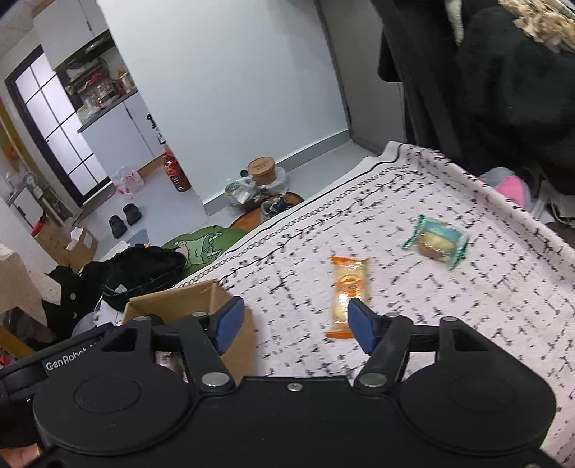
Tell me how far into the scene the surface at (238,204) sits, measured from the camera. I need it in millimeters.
1218 millimeters
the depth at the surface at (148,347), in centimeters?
6.5 centimeters
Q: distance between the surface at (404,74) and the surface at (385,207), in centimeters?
24.7 centimeters
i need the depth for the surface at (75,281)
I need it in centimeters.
103.6 centimeters
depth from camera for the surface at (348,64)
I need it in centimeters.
109.3 centimeters
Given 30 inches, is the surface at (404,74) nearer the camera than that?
Yes
